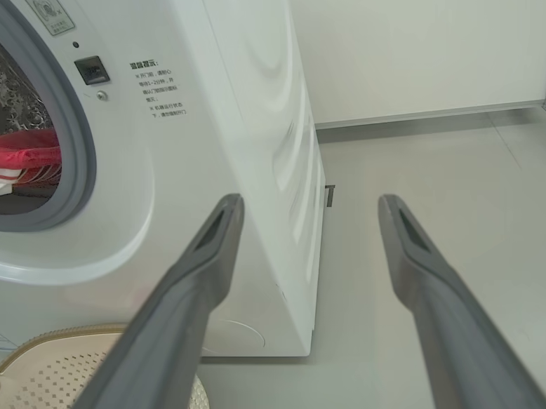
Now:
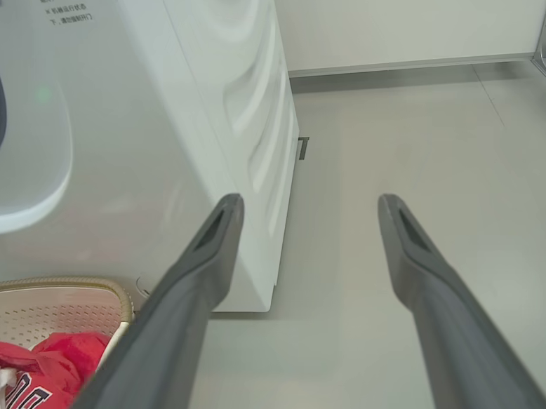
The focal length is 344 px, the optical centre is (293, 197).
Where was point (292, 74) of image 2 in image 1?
[317, 126]
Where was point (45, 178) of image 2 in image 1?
[120, 234]
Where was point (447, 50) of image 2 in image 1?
[461, 101]
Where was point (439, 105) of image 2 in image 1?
[457, 151]
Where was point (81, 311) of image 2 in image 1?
hidden
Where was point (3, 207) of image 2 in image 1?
[77, 260]
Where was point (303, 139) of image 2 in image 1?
[329, 187]
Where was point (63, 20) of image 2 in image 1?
[162, 114]
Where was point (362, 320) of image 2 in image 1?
[399, 362]
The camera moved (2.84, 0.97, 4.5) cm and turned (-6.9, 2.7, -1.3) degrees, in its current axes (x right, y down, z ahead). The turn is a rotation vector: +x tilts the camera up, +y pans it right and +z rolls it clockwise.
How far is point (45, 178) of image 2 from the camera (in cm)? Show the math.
In image 1: (120, 234)
Lens distortion: small
Without the rotation = (120, 234) rotated by (6.9, -2.7, 1.3) degrees = (100, 189)
Disparity in x = 100 − 45 = 55 px
Pixels from centre = 100 − 293 = -193 px
Depth = (focal length × move right − pixels from centre × move ahead) / disparity = (344 × 2.84 − (-193) × 4.5) / 55 = (976.96 − (-868.5)) / 55 = 1845.46 / 55 = 33.6 cm
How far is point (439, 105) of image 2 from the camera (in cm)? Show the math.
In image 1: (457, 151)
Lens distortion: small
Without the rotation = (457, 151) rotated by (6.9, -2.7, 1.3) degrees = (442, 113)
Disparity in y = 113 − 105 = 8 px, too small to triangulate
Depth by eye ≈ 80.9 cm
